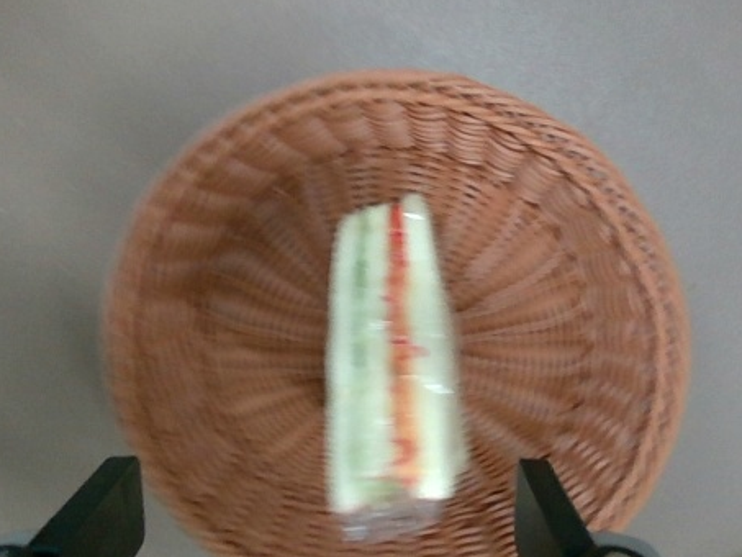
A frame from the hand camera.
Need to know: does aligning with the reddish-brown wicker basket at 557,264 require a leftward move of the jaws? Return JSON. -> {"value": false}
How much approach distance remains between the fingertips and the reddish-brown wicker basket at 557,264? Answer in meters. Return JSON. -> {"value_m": 0.184}
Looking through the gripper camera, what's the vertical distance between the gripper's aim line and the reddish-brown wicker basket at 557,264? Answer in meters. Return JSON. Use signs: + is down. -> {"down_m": -0.022}
